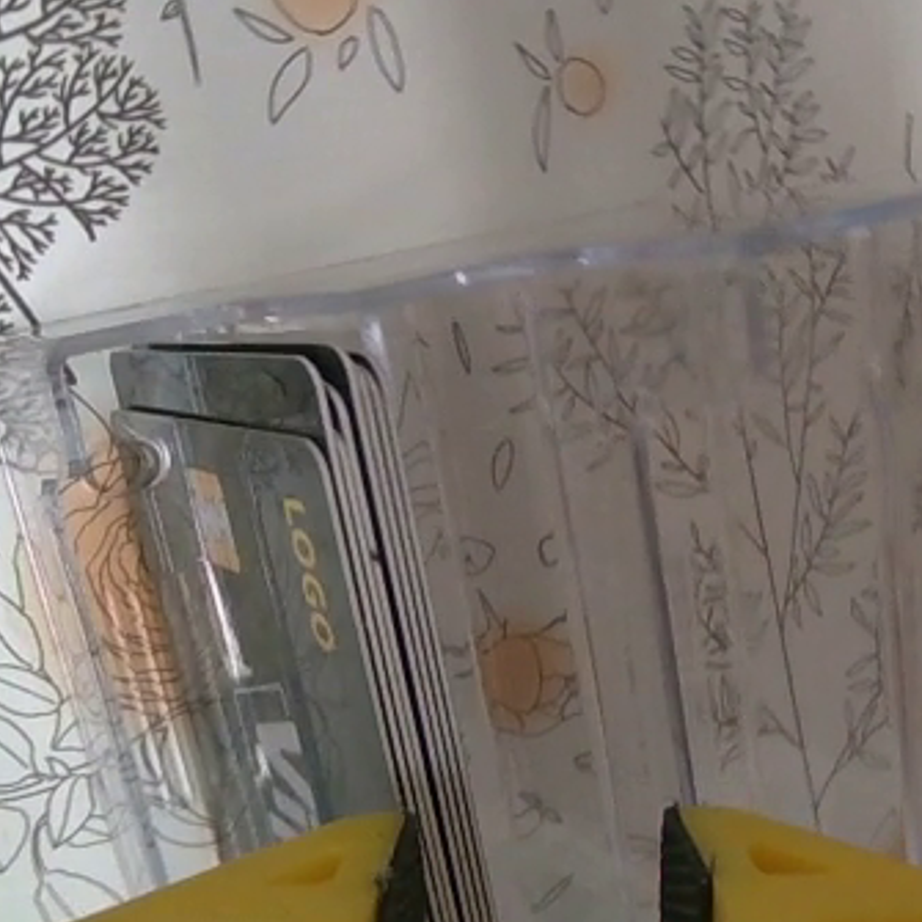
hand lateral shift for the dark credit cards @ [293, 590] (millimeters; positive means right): -24
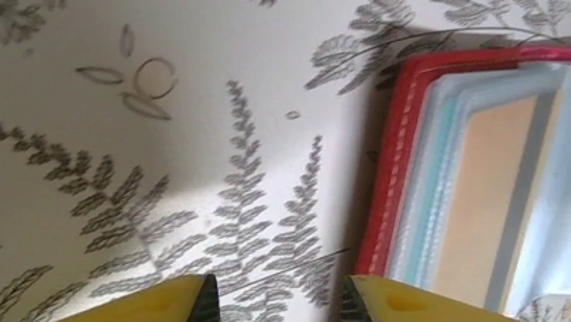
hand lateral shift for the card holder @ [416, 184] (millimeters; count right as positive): 32
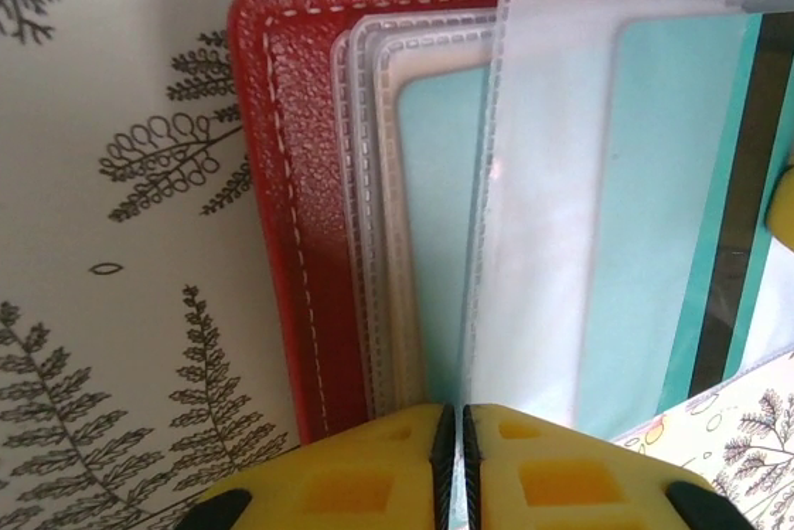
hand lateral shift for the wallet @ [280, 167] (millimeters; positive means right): -22
